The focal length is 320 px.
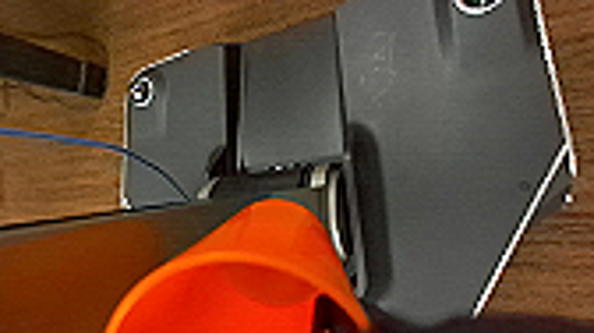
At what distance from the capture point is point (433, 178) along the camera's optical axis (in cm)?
37.0

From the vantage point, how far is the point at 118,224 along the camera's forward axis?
5.22 inches

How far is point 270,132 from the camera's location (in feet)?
1.677

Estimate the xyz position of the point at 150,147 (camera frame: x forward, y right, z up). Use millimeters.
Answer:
(568, -259, 34)

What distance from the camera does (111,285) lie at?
0.404ft

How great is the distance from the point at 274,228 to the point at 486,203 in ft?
0.991

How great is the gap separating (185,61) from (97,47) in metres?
0.583

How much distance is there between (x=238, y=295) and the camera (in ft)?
0.544

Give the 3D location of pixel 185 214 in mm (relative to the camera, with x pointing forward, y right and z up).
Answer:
(167, -58, -25)

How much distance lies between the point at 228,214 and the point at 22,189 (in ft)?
4.048

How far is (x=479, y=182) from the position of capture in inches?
13.90

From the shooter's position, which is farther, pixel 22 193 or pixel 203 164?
pixel 22 193

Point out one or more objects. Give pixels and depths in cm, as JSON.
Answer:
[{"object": "matching dark plate", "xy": [426, 132], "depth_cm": 38.2}]

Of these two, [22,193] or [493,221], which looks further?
[22,193]

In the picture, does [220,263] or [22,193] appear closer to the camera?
[220,263]

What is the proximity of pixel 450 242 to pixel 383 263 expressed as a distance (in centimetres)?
7.7

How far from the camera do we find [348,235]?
0.357 m

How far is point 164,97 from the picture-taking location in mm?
568
